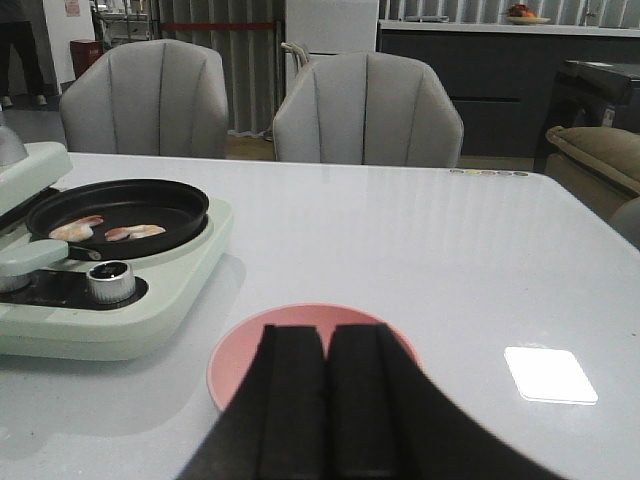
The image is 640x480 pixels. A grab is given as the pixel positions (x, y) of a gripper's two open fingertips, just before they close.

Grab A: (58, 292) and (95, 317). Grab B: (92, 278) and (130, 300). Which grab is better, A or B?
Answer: B

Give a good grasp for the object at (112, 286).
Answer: [[73, 296], [149, 281]]

